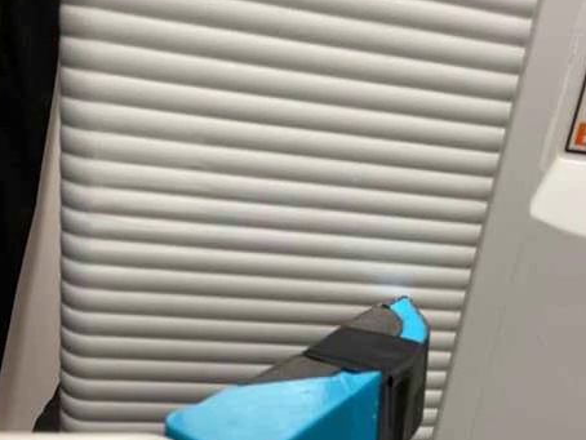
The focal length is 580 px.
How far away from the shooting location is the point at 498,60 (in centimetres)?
15.9

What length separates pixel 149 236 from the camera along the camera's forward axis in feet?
0.532

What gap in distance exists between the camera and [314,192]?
164 millimetres

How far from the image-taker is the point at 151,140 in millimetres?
155

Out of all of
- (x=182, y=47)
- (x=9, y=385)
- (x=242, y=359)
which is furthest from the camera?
(x=9, y=385)

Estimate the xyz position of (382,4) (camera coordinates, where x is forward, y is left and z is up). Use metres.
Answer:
(0.151, -0.023, 0.055)

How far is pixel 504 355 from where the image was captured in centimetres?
18.7

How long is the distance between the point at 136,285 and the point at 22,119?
71.7 cm

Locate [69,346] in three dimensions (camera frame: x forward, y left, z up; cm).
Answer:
(17.1, 6.5, -3.7)

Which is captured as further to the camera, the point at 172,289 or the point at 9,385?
the point at 9,385

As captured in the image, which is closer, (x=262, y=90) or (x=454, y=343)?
(x=262, y=90)

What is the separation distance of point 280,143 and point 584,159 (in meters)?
0.092

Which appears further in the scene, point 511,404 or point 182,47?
point 511,404

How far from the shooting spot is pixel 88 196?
0.157 m

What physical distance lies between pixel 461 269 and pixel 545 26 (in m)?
0.072

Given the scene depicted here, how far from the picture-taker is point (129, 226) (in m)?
0.161

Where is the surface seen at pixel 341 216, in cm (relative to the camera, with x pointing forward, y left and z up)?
(16.7, -1.4, 0.1)

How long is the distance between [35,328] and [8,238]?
0.489 ft

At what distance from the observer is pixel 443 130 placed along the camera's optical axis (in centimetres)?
16.3

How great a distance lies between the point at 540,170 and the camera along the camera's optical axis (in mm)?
171

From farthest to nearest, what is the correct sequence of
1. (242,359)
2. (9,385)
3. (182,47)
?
(9,385)
(242,359)
(182,47)

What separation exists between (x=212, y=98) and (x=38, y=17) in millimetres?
715
